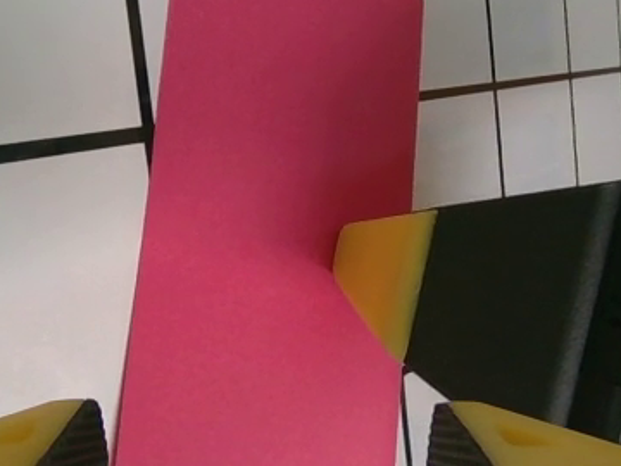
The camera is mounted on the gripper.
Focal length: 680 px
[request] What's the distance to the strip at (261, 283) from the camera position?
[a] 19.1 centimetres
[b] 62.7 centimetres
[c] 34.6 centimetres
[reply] a
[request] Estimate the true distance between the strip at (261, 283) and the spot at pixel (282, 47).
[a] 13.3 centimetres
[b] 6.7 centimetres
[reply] b
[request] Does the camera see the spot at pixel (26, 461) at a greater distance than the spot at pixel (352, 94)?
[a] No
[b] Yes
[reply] a
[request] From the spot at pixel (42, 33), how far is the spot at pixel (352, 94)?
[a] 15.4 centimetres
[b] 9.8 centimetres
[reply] b
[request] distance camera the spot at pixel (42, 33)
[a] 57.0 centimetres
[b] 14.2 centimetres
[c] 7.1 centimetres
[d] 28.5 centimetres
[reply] b
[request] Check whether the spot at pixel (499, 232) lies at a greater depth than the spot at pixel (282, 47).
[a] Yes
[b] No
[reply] b
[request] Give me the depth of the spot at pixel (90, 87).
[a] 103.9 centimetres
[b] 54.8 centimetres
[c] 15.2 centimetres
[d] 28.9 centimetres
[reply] c
